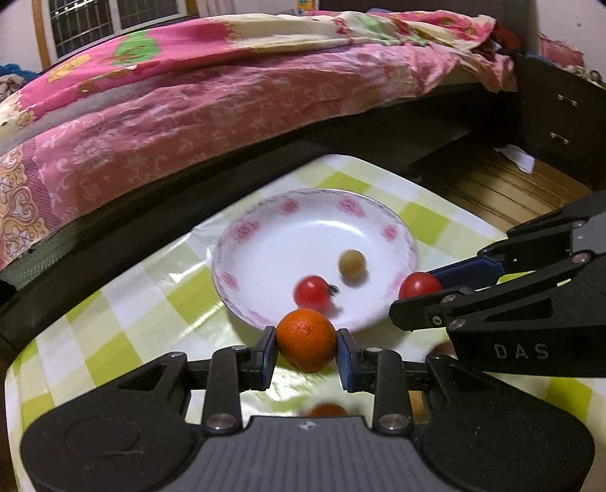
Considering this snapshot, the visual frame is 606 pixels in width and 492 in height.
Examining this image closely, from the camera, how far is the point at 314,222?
0.32 metres

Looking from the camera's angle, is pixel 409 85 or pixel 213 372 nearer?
pixel 213 372

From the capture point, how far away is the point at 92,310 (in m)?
0.25

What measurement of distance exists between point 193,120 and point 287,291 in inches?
8.56

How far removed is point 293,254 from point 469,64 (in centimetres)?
79.6

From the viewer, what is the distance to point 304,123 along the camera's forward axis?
0.39m

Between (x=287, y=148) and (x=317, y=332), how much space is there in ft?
1.00

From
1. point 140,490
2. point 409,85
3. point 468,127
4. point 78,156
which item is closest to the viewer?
point 140,490

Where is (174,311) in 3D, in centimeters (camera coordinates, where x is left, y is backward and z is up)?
(12.3, -25.5, -6.1)

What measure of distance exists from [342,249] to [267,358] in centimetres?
19.1

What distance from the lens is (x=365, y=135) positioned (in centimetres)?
47.6

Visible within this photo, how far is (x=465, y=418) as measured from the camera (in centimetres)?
5.2

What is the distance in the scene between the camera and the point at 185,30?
32.1cm

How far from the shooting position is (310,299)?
0.22 metres

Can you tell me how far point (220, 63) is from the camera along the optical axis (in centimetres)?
31.6

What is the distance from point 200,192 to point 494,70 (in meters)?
1.08

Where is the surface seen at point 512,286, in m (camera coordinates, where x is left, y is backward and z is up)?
(-0.078, -0.088, -0.014)

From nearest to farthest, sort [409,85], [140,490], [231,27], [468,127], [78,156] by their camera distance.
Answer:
1. [140,490]
2. [78,156]
3. [231,27]
4. [409,85]
5. [468,127]

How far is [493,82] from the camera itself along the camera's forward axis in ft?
2.42

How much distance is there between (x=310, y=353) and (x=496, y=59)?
1.27 m

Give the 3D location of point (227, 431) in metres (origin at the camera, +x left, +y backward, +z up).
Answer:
(0.017, -0.055, -0.042)

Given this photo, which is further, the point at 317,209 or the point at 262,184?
the point at 262,184
